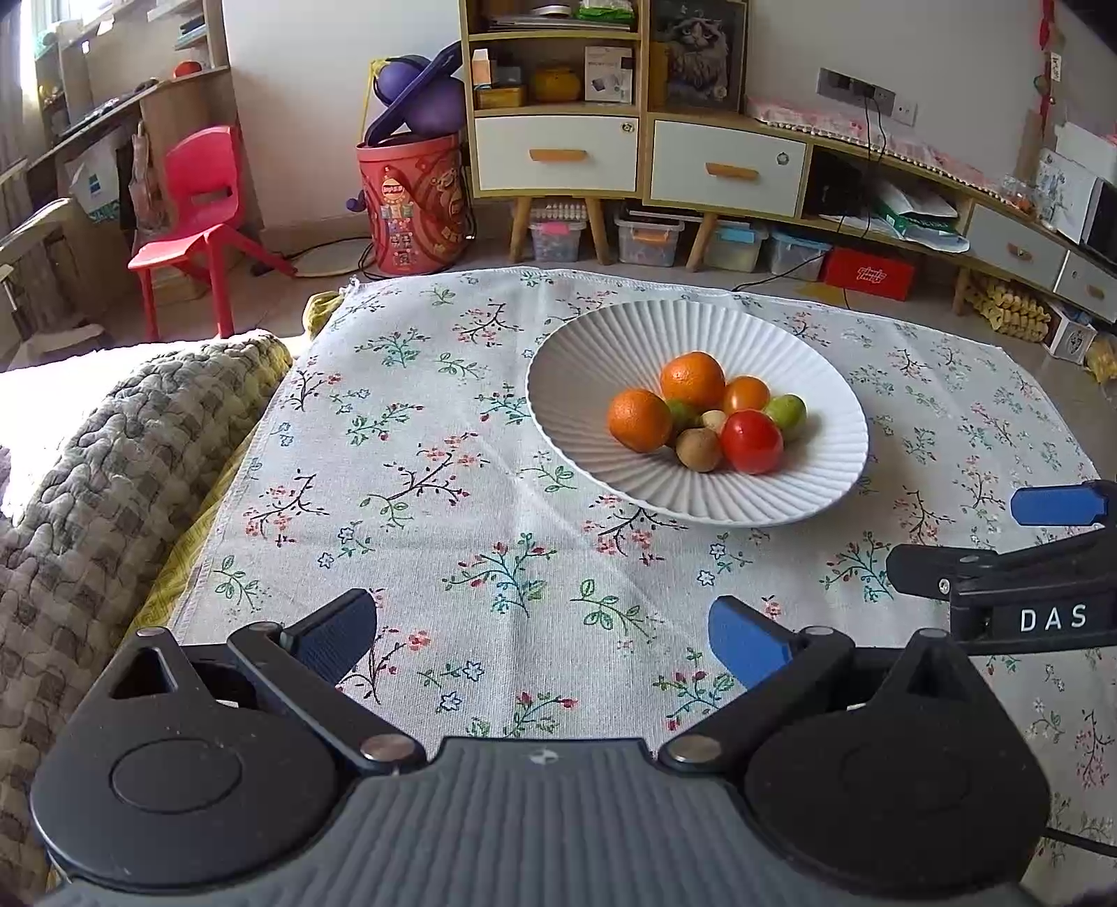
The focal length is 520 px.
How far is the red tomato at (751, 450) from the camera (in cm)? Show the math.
Physical size ≈ 3.5 cm
Edges: (751, 410), (751, 474)
Apparent size = 474 − 410 = 64 px
Distance from the camera = focal length × physical size ÷ apparent size = 520 × 3.5 ÷ 64 = 28.4 cm
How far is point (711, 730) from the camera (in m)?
0.064
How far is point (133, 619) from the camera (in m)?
0.234
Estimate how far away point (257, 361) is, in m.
0.392
